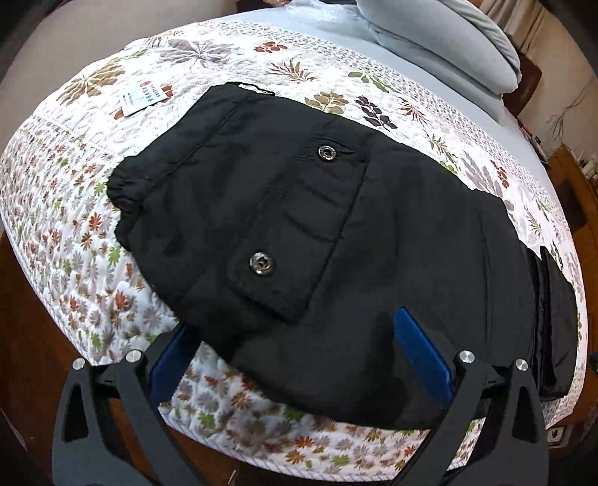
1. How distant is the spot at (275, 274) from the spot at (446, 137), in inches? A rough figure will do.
18 inches.
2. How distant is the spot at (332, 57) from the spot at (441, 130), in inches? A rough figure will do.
12 inches.
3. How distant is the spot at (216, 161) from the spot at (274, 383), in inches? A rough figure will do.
5 inches.
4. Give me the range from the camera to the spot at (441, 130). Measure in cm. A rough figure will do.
37 centimeters.
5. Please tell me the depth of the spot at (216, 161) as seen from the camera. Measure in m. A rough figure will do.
0.12 meters.
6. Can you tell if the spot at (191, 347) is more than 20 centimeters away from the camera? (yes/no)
No.
